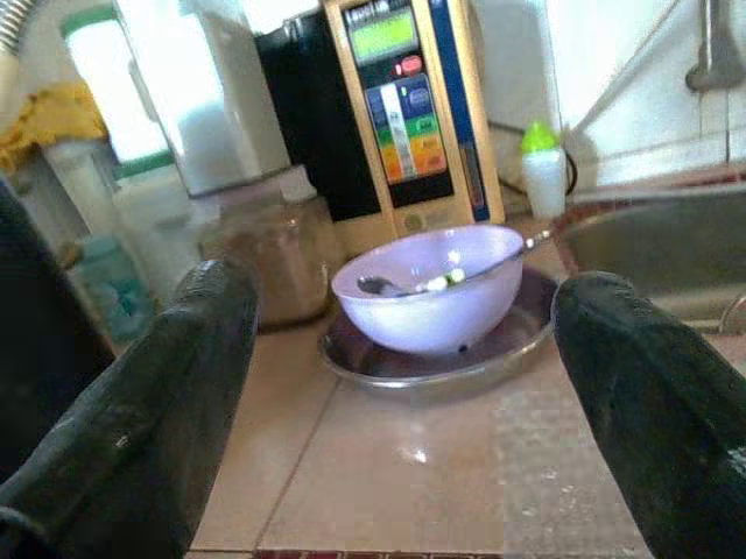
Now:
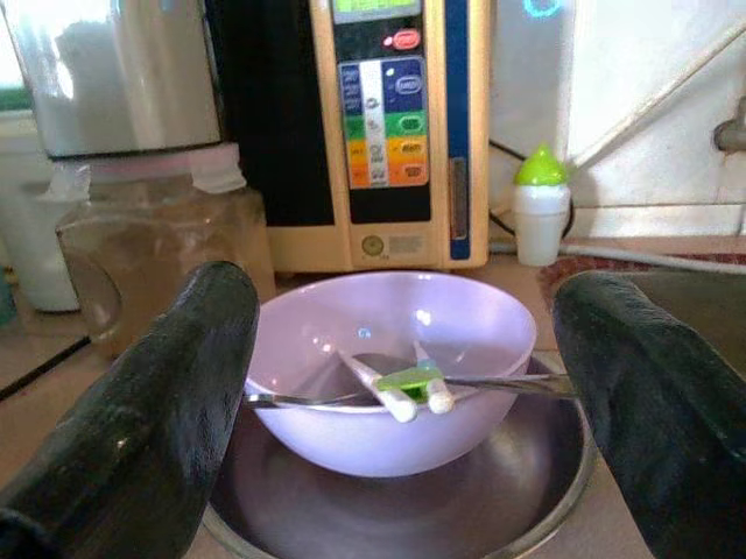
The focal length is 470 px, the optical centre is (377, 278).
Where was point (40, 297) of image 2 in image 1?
hidden
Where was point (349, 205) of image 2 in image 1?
[389, 195]
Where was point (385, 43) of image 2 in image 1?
[395, 69]
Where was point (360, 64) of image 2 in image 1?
[380, 88]
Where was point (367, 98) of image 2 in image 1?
[390, 112]
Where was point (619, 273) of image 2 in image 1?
[620, 210]
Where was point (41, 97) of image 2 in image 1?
[180, 154]
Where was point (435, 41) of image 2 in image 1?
[433, 59]
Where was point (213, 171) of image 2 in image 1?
[293, 186]
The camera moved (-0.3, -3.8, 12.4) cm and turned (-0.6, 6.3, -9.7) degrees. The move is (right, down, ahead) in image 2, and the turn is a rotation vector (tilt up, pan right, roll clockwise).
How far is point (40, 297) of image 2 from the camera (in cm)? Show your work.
In image 1: hidden, so can't triangulate
Estimated depth ~ 43.7 cm
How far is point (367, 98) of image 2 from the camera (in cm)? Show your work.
In image 1: (390, 112)
Lens distortion: small
Corrected for the turn = (390, 112) rotated by (0.6, -6.3, 9.7) degrees = (367, 107)
Disparity in y = 107 - 98 = 9 px, too small to triangulate
Estimated depth ~ 38.0 cm
